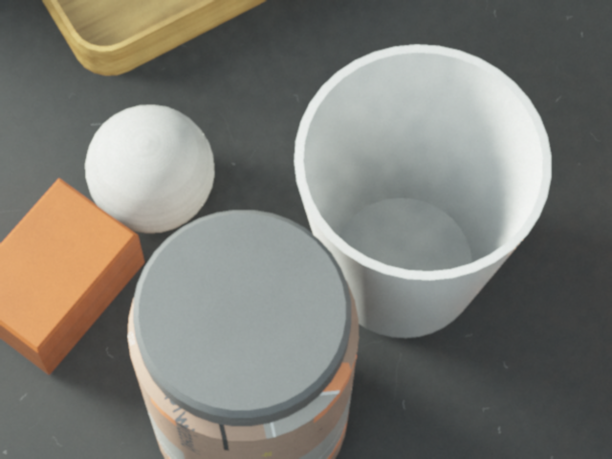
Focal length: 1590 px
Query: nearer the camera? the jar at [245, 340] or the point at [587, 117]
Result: the jar at [245, 340]
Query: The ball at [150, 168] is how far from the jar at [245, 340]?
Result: about 134 mm
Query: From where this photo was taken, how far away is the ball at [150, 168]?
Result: about 624 mm
